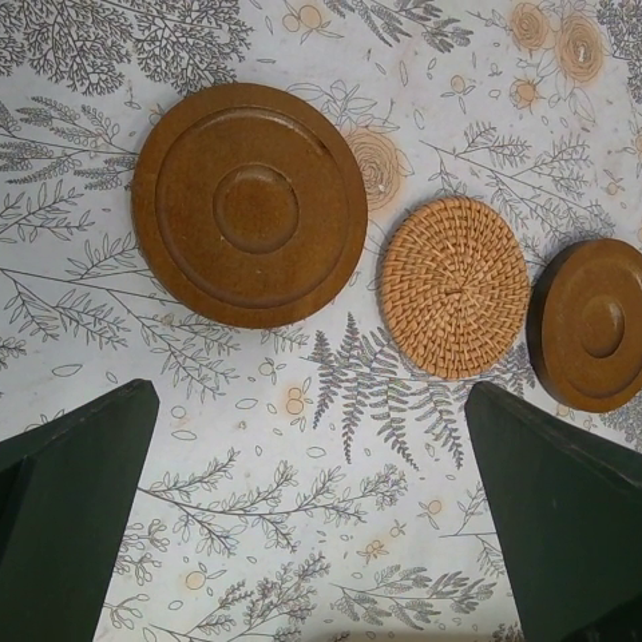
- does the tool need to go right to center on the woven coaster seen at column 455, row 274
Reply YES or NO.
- YES
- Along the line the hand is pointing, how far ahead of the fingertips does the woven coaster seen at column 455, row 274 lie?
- around 4.8 inches
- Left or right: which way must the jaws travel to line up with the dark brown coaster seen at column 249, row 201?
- left
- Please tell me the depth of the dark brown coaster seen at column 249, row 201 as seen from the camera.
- around 9.3 inches
